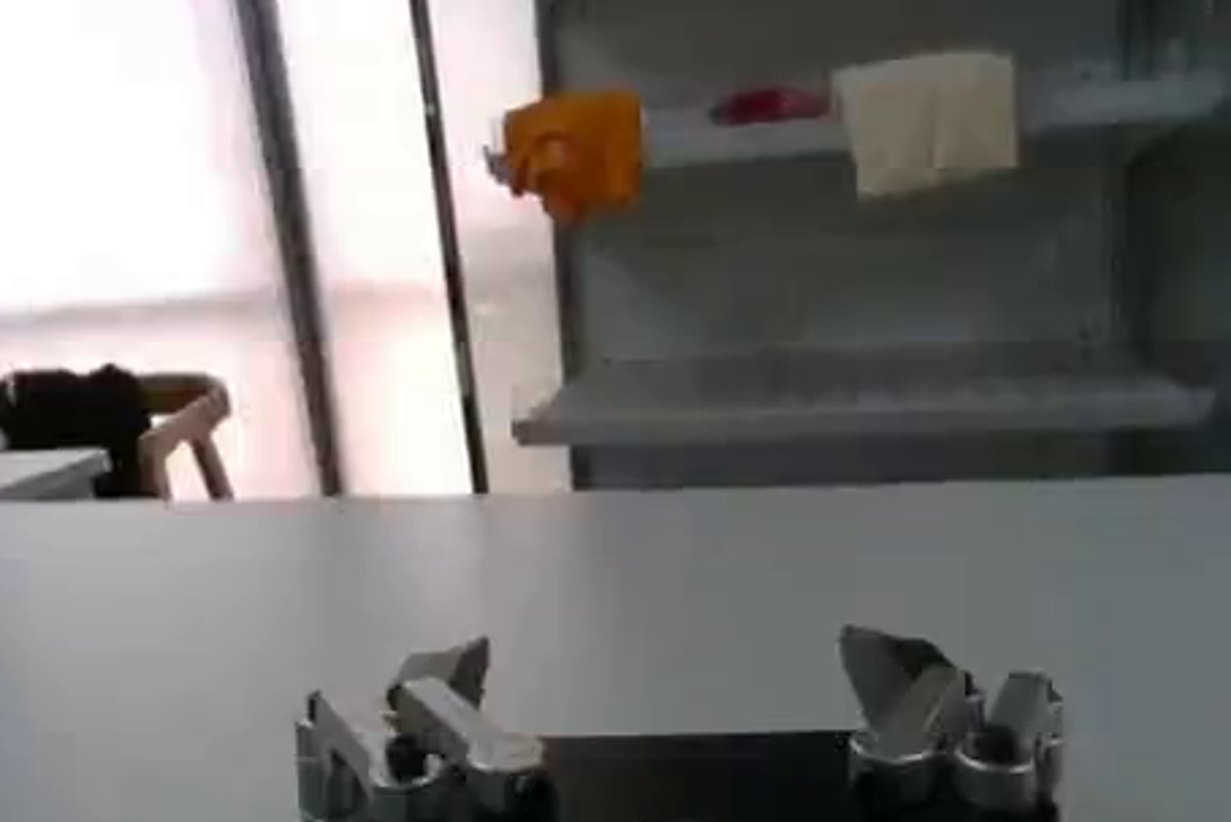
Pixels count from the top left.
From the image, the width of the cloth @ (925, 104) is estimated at 0.19m.
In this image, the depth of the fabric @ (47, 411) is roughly 1.81m.
